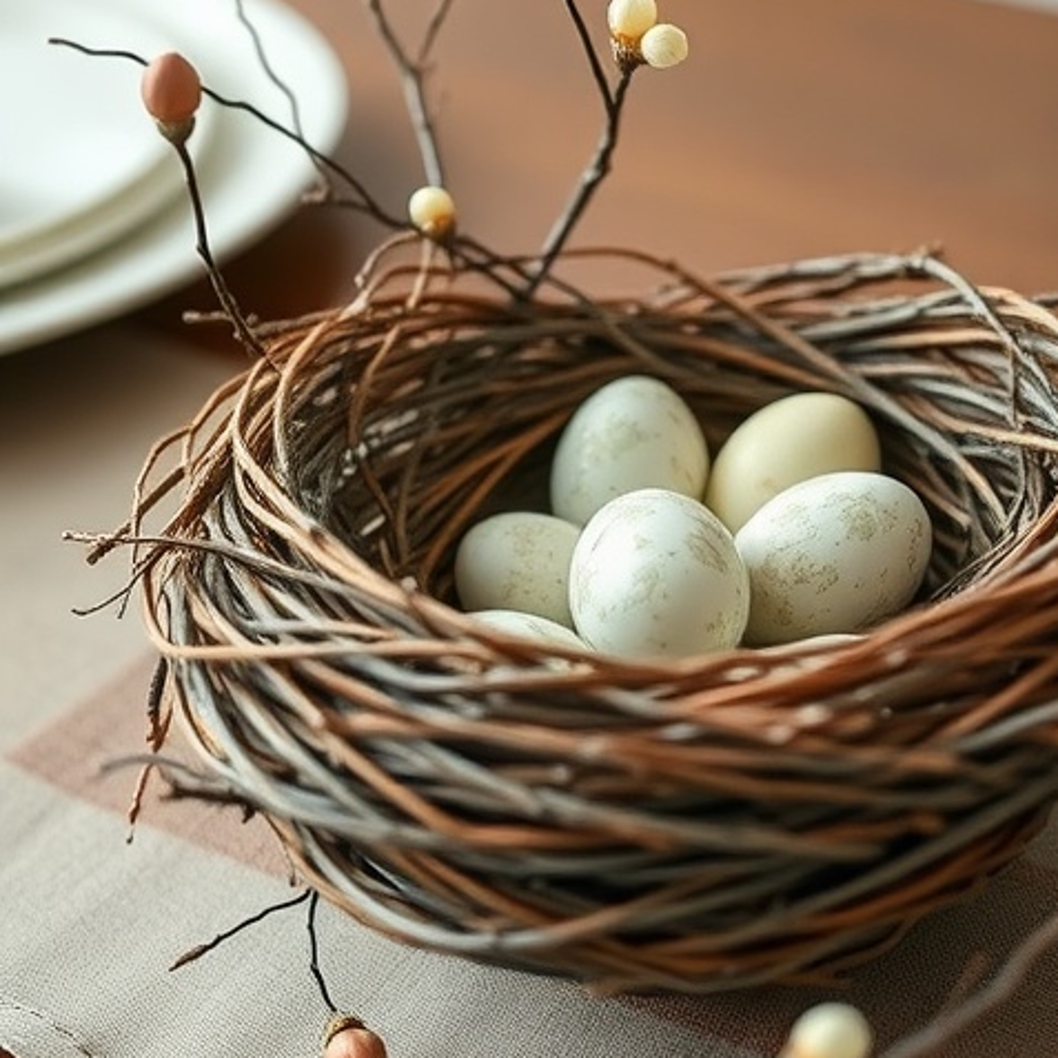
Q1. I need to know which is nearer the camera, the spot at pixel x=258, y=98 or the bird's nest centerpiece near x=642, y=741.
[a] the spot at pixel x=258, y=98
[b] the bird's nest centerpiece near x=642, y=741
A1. b

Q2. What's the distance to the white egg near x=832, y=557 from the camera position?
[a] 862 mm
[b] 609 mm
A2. a

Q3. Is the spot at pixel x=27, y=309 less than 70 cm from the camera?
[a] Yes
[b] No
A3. b

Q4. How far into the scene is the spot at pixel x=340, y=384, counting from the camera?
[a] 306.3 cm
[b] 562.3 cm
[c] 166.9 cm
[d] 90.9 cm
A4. d

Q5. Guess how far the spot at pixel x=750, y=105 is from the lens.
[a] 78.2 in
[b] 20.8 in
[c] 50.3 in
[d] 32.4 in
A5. c

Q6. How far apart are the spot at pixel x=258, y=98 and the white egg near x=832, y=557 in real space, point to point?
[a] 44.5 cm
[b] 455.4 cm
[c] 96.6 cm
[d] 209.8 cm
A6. a

